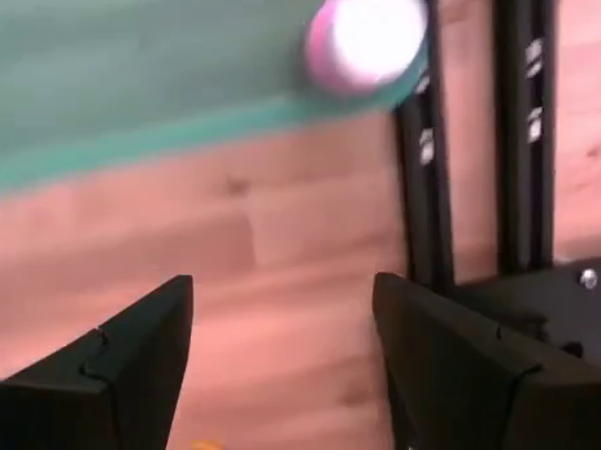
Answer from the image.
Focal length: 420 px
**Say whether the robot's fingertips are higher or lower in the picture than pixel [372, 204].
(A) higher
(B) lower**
B

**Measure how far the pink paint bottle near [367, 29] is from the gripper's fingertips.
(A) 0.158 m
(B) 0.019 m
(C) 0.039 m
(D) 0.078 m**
D

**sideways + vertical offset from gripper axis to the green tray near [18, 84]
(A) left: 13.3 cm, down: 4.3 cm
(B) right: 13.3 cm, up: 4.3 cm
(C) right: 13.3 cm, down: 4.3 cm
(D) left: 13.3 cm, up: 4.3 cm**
D

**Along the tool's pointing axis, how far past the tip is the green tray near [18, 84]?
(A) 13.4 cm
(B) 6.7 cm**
A

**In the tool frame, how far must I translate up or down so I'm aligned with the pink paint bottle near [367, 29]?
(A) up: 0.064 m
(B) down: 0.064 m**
A

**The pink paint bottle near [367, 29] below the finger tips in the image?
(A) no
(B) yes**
A

